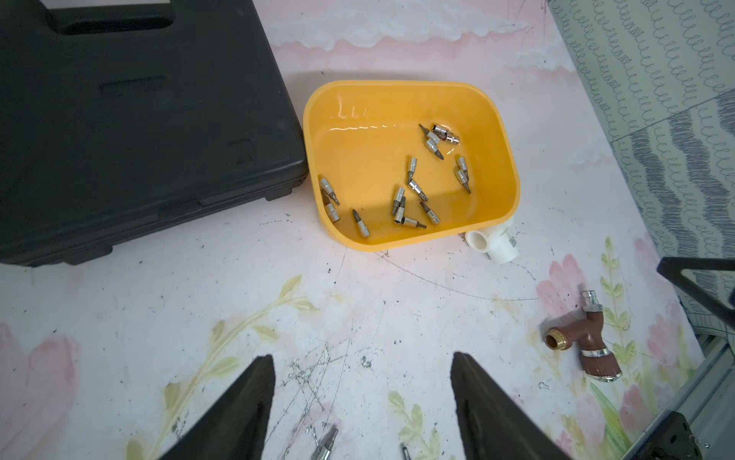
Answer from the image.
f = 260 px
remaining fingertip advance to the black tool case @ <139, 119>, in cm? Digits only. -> 14.9
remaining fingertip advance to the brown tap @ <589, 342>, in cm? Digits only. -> 18.2
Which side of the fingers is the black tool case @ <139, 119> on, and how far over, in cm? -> 17.2 to the left
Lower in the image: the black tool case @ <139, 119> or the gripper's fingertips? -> the gripper's fingertips
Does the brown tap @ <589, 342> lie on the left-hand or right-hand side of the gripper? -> right
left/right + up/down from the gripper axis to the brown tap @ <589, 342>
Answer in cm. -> 30.9 to the right; 20.5 down
